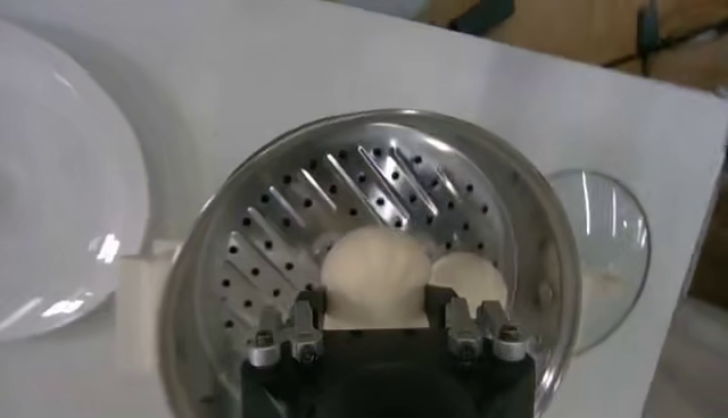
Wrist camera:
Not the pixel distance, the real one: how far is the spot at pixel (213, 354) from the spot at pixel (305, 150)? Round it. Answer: about 18 cm
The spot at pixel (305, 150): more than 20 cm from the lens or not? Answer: yes
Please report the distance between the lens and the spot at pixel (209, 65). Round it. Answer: about 40 cm
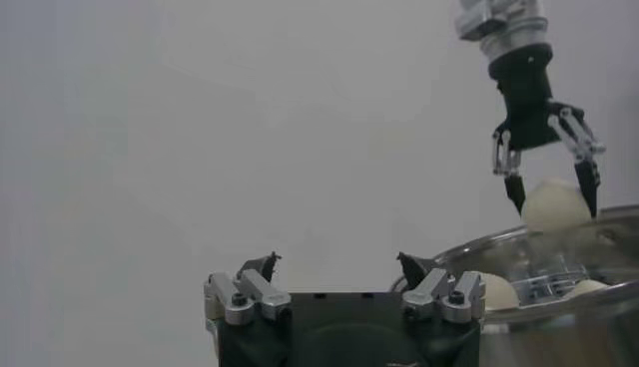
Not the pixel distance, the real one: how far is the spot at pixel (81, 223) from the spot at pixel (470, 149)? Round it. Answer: about 78 cm
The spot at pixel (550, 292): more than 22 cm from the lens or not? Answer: yes
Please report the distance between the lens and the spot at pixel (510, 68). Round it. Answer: about 36 cm
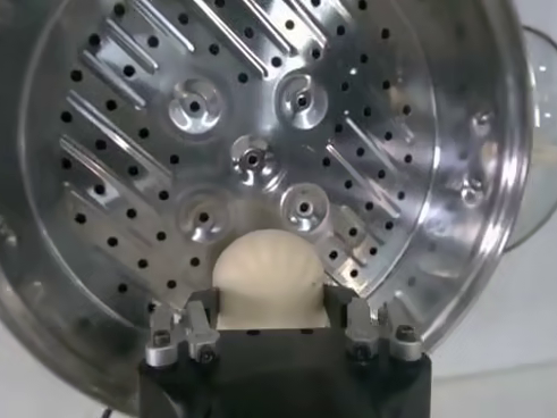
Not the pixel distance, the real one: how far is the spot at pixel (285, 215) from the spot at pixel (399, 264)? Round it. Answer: about 10 cm
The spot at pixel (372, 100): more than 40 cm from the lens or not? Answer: no
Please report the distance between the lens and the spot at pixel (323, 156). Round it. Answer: about 27 cm
